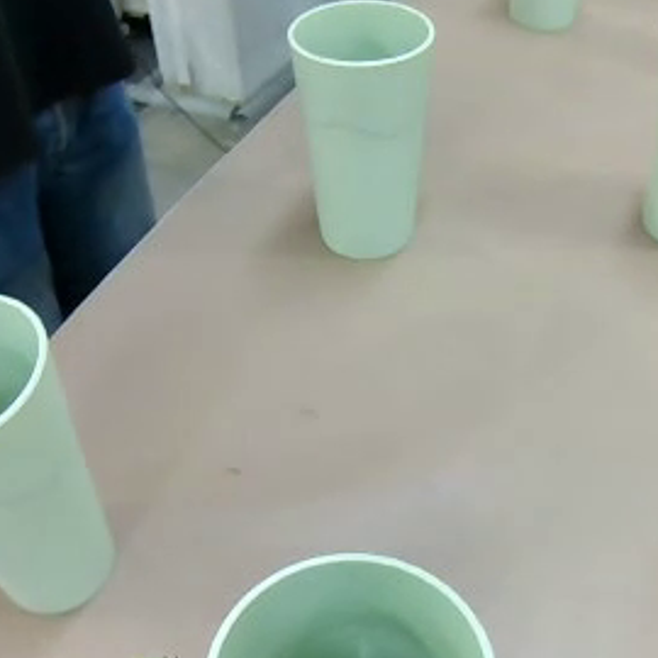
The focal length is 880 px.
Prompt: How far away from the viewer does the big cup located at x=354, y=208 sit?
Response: 57.3 centimeters.

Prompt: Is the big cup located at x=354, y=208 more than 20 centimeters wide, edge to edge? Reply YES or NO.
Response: NO.

